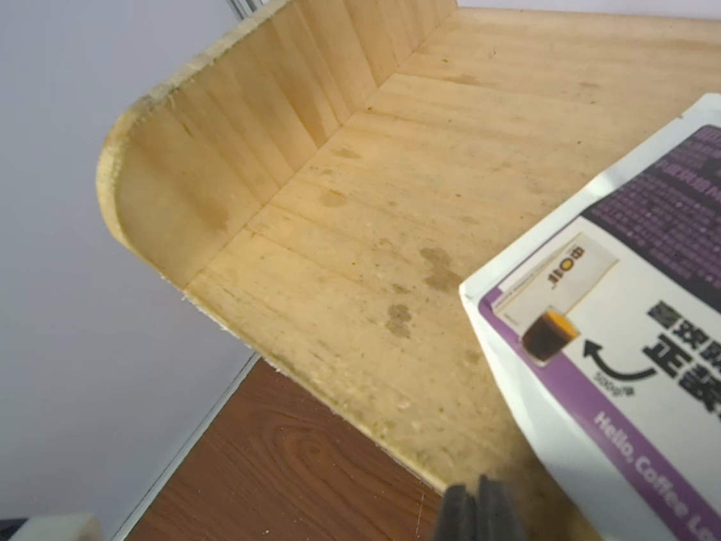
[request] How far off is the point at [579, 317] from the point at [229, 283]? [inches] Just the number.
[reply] 4.9
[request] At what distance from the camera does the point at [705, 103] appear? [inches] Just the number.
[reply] 4.9
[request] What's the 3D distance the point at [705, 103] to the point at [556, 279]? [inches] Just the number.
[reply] 3.3
